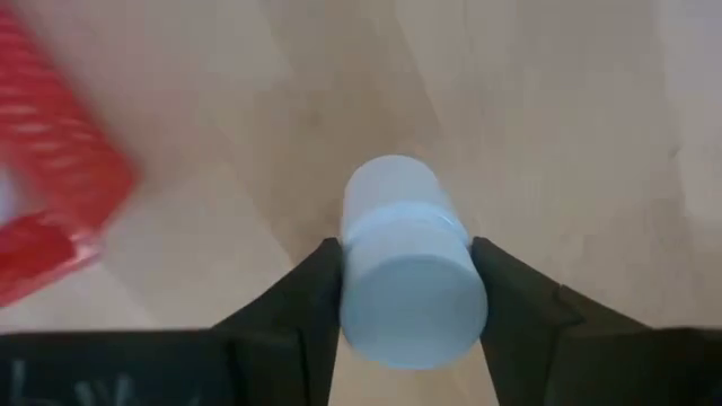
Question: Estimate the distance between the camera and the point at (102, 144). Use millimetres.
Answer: approx. 156 mm

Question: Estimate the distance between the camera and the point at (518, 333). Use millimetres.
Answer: approx. 67 mm

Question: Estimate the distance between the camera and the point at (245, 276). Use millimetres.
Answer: approx. 188 mm

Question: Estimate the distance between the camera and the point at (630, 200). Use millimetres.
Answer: approx. 174 mm

